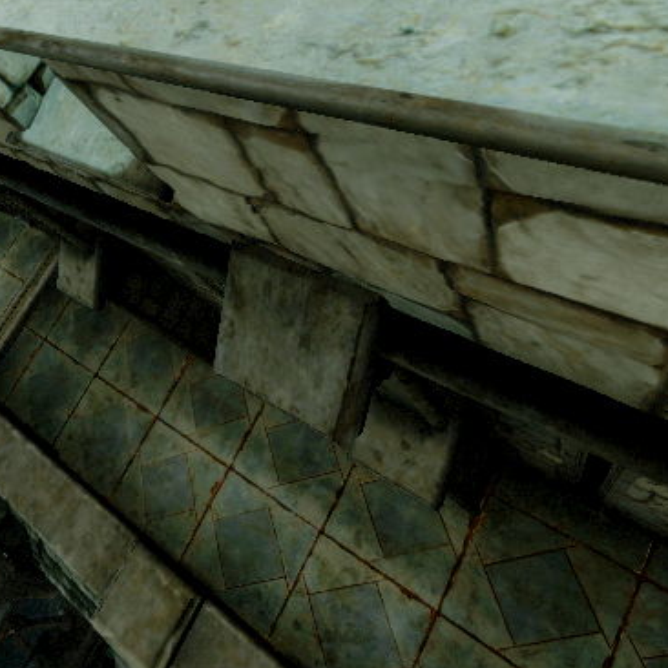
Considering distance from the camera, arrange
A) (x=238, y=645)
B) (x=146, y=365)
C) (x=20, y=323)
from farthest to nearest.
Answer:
(x=20, y=323)
(x=146, y=365)
(x=238, y=645)

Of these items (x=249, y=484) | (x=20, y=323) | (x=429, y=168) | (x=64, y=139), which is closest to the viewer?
(x=429, y=168)

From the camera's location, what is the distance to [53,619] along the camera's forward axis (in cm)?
1103

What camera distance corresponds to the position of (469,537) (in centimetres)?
630

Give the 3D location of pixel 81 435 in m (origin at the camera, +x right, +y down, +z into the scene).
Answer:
(-3.54, 1.40, 7.95)

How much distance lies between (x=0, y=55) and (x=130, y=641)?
18.7ft

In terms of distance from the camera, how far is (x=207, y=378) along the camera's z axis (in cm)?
768

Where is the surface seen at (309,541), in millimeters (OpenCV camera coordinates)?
(-325, 2166, 6687)

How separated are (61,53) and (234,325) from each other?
4.24ft

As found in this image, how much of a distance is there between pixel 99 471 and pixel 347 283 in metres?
6.79

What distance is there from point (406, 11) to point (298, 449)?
6.47 m

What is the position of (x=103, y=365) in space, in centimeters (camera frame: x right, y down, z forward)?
(-338, 46, 823)

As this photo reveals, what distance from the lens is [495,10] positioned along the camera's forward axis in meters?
0.79

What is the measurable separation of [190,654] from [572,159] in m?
6.38

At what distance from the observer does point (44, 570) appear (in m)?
9.13

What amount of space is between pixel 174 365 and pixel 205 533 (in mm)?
2150

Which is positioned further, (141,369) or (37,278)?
(37,278)

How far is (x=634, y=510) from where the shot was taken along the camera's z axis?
16.6ft

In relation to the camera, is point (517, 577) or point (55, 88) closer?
point (55, 88)

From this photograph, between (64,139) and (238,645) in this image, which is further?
(238,645)

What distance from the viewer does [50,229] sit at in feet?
16.9

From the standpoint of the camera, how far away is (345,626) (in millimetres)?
6341

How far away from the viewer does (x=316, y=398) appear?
2188 mm
